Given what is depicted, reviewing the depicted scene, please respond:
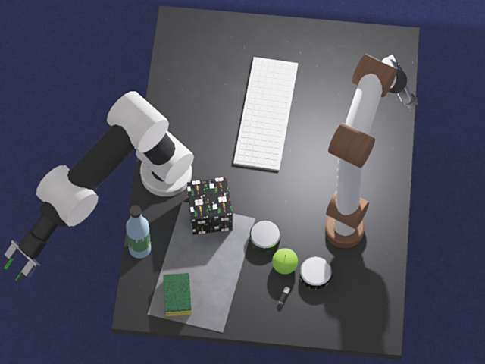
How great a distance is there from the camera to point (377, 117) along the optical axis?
14.967 ft

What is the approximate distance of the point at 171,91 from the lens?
181.11 inches

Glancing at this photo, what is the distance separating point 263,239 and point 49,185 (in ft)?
2.08

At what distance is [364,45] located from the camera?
4.68 m

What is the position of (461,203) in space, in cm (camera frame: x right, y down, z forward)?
(71.1, 7.0, 514.5)

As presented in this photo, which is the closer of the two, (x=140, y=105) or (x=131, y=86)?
(x=140, y=105)

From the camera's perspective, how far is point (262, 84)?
4.59 m

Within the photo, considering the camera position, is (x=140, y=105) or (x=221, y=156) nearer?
(x=140, y=105)

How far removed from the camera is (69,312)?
4.96 meters

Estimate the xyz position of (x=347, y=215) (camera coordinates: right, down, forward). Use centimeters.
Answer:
(28.0, 9.0, 423.1)

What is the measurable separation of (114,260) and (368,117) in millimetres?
1381

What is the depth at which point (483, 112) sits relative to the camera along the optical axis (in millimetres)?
5306

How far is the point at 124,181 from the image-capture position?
517.7 centimetres

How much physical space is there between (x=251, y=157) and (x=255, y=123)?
0.11 m

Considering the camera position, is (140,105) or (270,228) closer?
(140,105)

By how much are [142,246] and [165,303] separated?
17.1cm

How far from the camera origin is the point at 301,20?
4.72 m
